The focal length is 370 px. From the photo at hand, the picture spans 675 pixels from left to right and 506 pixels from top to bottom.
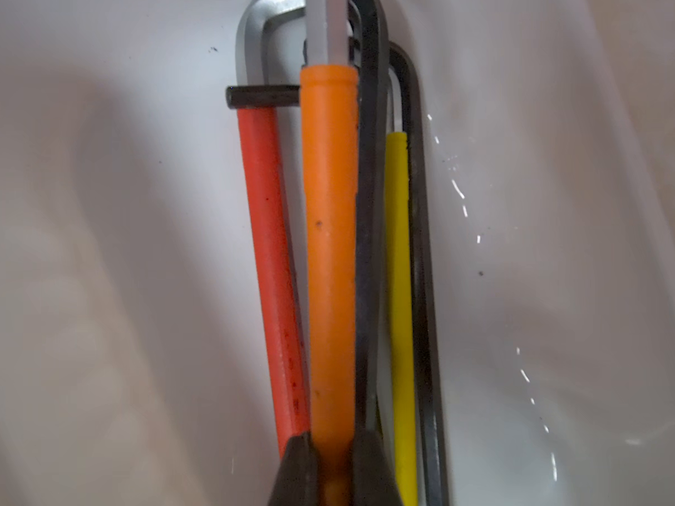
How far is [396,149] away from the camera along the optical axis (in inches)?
5.19

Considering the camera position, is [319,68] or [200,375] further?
[200,375]

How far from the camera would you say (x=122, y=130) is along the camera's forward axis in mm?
125

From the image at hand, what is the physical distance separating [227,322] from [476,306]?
0.100 metres

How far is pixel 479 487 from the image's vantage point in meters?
0.158

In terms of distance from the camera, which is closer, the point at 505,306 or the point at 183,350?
the point at 183,350

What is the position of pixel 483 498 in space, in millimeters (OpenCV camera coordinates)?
(61, 96, 158)

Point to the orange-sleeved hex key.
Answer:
(326, 246)

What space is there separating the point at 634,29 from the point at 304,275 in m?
0.183

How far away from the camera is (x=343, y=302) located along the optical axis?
0.080 m

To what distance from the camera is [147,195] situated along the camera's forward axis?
0.130 m

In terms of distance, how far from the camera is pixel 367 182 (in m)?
0.123

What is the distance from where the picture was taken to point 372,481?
76mm

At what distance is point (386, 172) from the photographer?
134 mm

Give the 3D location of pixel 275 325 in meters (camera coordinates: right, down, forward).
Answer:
(-0.022, 0.024, 0.133)

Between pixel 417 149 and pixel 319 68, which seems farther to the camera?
pixel 417 149

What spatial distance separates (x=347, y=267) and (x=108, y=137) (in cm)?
9.9

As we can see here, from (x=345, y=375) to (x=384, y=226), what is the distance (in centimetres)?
6.5
